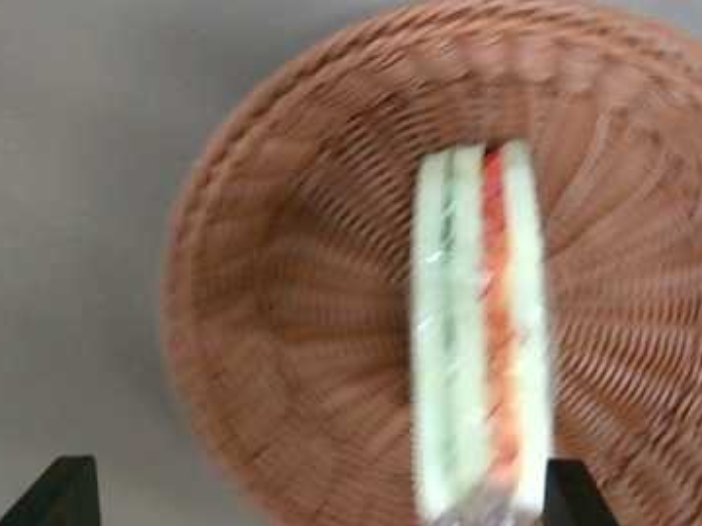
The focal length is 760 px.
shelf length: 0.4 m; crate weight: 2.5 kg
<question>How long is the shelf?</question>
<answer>0.4 m</answer>
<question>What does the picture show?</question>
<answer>A wrapped sandwich with green and red-orange fillings lies in a round brown woven basket on a grey surface, with dark gripper tips at the bottom edge.</answer>
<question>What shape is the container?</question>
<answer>The container is round.</answer>
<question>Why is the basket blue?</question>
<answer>The basket isn't blue; it is brown.</answer>
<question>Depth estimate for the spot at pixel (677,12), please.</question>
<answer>32 centimetres</answer>
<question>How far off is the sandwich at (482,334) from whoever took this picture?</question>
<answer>29 centimetres</answer>
